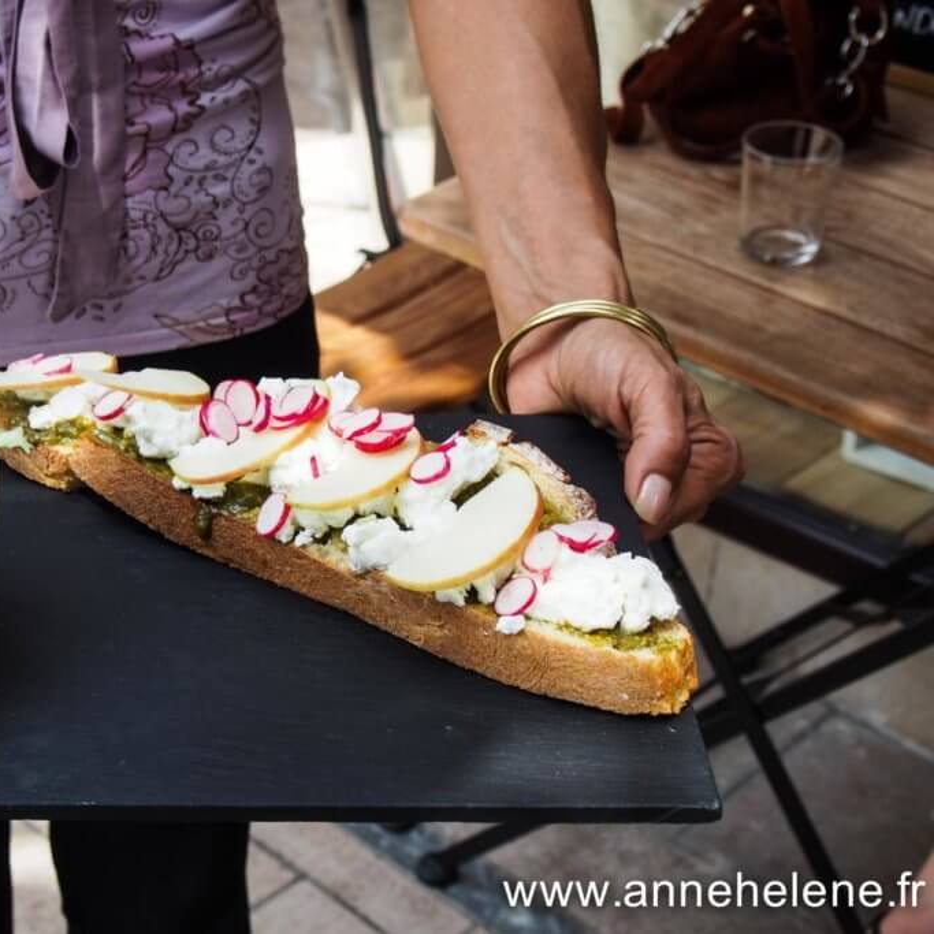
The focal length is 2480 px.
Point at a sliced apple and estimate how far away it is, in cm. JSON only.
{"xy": [473, 536], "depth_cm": 89.7}
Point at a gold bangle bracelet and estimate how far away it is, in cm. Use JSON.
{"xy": [561, 315], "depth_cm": 99.2}
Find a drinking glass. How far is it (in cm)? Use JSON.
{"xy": [785, 190], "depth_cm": 128.0}
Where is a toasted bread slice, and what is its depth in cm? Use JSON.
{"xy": [376, 596], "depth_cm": 89.2}
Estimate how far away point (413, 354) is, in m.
1.56
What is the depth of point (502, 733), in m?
0.84
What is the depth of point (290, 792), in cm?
81.4
